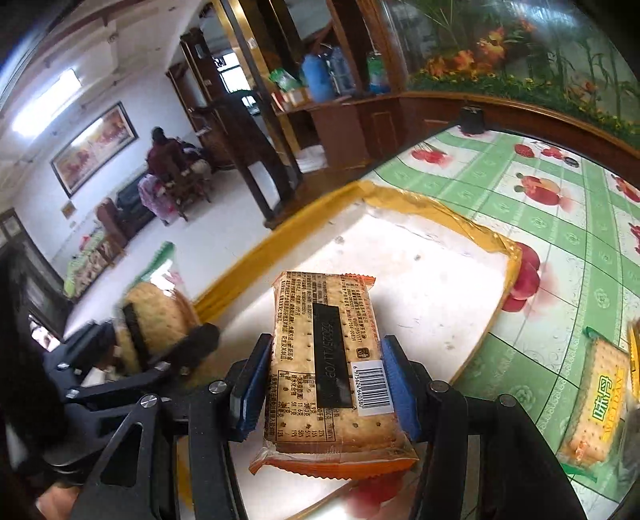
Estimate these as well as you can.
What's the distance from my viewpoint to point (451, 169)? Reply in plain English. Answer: In camera coordinates, point (451, 169) has a depth of 311mm.
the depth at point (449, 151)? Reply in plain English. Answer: In this image, the depth of point (449, 151) is roughly 357mm.
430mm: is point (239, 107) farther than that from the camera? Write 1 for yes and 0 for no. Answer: 1
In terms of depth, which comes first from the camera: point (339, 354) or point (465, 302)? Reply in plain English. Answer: Between point (339, 354) and point (465, 302), the one that comes first in depth is point (339, 354).
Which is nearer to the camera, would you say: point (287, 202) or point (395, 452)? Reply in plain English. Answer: Between point (287, 202) and point (395, 452), the one more in the foreground is point (395, 452).
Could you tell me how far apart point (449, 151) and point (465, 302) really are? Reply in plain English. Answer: Point (449, 151) and point (465, 302) sit about 324mm from each other.
